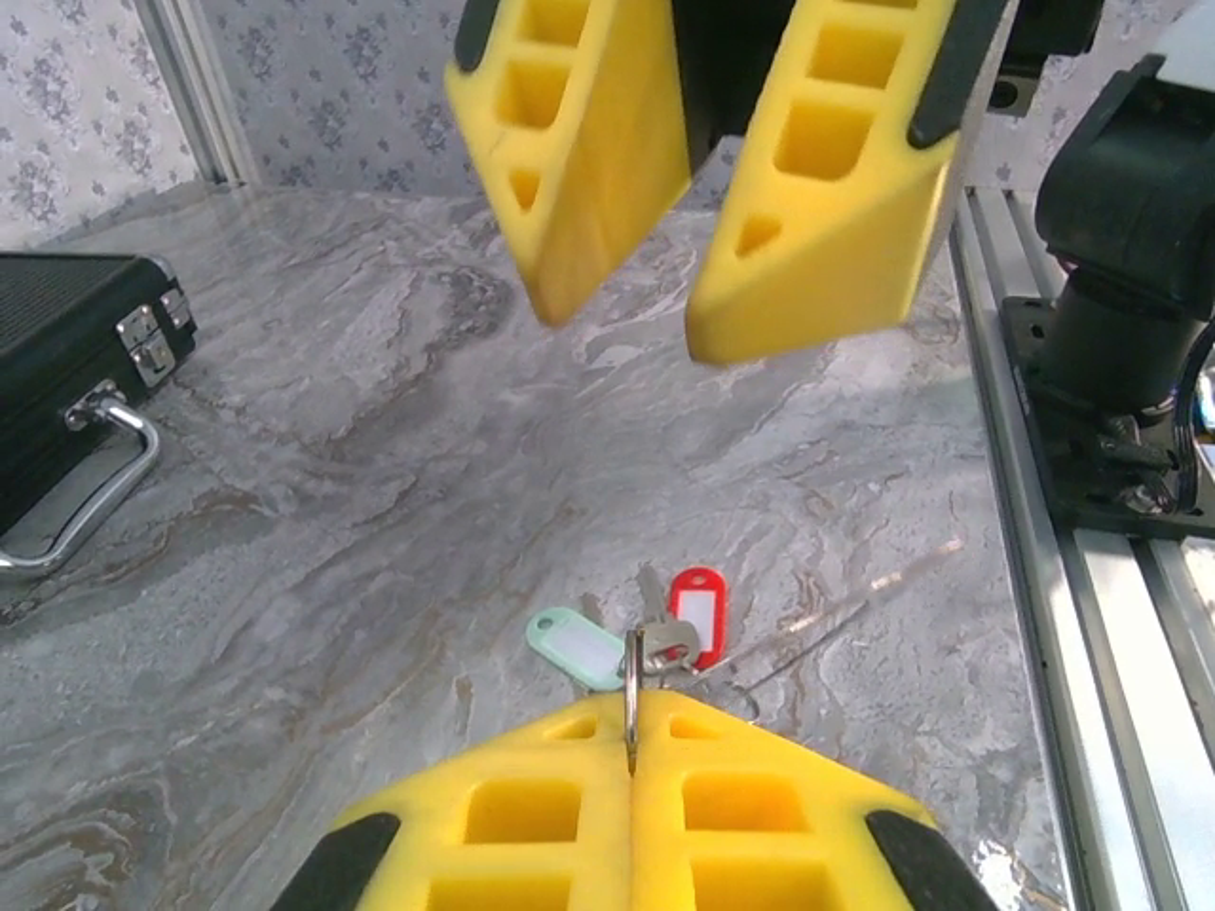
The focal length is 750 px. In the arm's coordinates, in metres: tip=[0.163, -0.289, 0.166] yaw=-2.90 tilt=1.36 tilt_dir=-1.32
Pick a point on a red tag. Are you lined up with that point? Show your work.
Red tag: pixel (697, 589)
Going straight down, the gripper lands: below the picture
Error right in the picture: about 0.022 m
Error up in the picture: about 0.154 m
Picture right, in the arm's axes = (cos(yaw), sin(yaw)) = (cos(-2.90), sin(-2.90)) = (-0.971, -0.239)
Picture up, in the arm's axes = (-sin(yaw), cos(yaw)) = (0.239, -0.971)
Move = error right * picture right + error up * picture up = 0.022 * (-0.971, -0.239) + 0.154 * (0.239, -0.971) = (0.015, -0.155) m
Goal = tip + move = (0.163, -0.289) + (0.015, -0.155) = (0.178, -0.444) m
Length of the move = sqrt(0.015^2 + (-0.155)^2) = 0.156 m
Lined up (within 0.02 m)? 0.156 >= 0.02, so no
